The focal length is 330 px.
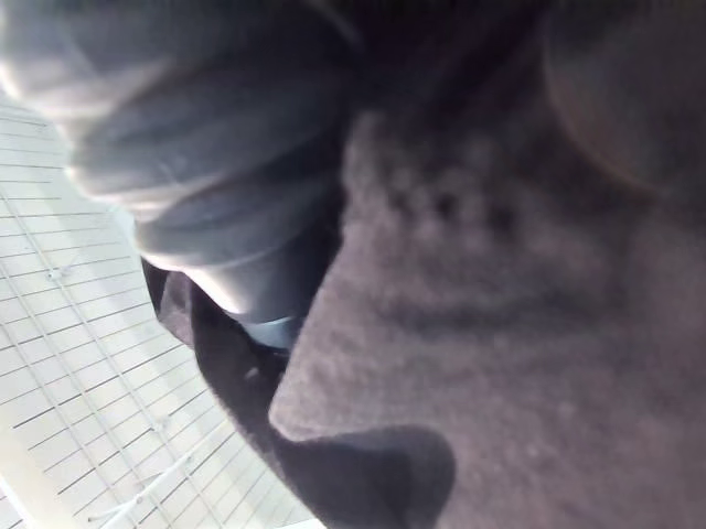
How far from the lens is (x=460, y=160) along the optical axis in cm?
6.2

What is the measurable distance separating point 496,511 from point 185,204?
0.084m

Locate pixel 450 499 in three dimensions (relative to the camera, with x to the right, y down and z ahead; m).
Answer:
(0.022, 0.047, 0.069)

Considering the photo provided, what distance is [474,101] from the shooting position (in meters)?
0.062

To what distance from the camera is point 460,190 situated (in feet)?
0.201

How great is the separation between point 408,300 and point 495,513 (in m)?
0.045

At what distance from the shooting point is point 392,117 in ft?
0.209

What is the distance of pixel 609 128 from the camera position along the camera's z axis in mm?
52

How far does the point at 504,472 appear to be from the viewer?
62 millimetres

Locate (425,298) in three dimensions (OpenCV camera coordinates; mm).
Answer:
(15, 4, 63)

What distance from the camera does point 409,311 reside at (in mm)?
64

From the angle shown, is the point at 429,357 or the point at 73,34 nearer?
the point at 73,34

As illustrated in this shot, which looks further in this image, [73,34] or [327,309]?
[327,309]

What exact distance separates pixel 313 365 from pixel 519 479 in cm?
4.5

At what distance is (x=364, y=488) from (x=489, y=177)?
0.232ft

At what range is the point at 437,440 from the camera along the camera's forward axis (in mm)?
68

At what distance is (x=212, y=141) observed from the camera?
5.3cm

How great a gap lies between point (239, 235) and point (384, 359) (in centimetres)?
3.7

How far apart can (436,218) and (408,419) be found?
42mm

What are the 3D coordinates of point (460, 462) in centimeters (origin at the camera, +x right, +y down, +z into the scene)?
(2.3, 3.7, 6.6)

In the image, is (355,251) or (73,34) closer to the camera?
(73,34)
